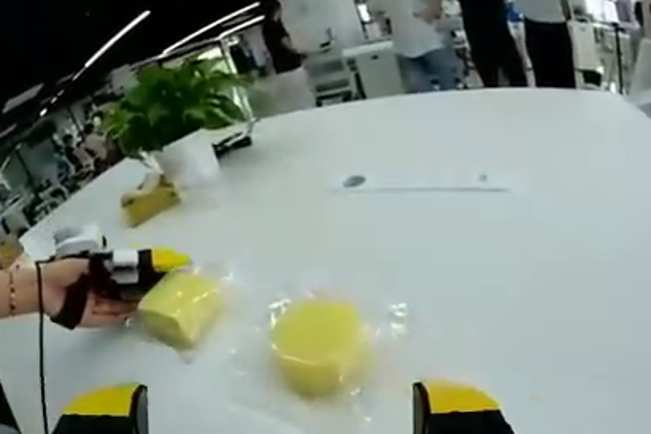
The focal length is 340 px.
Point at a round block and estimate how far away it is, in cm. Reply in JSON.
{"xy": [316, 342], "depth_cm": 25.2}
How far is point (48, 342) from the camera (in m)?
0.454
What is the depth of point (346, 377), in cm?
25.3
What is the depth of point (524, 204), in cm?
34.3
